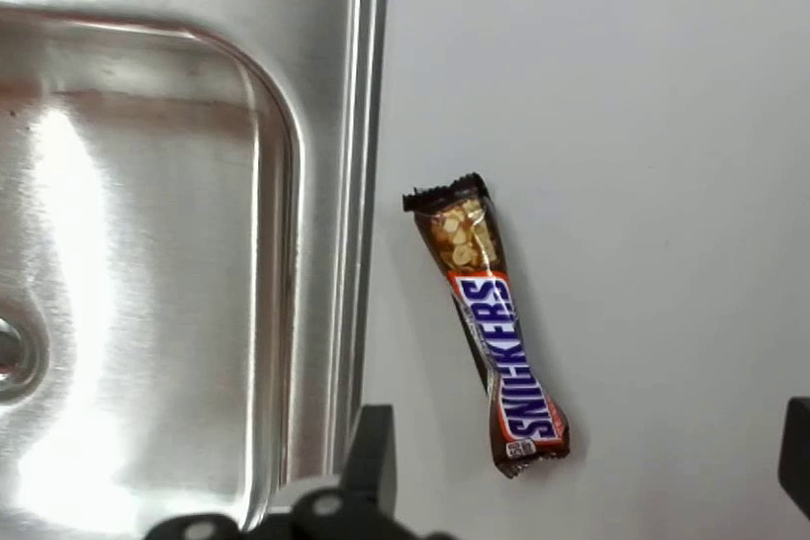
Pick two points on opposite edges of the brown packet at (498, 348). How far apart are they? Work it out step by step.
Real span ≈ 12.2 cm
Opposite edges: (441, 187), (538, 460)
Apparent span = √((538 - 441)² + (460 - 187)²) = 290 px
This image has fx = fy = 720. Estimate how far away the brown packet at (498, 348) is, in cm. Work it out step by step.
Depth = focal length · real span / apparent span = 720 · 12.2 / 290 = 30.3 cm
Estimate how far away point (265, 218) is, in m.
0.404
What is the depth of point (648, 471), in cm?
34.3
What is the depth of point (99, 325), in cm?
43.5
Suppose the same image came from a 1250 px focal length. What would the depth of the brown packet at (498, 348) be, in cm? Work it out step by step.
Depth = focal length · real span / apparent span = 1250 · 12.2 / 290 = 52.6 cm
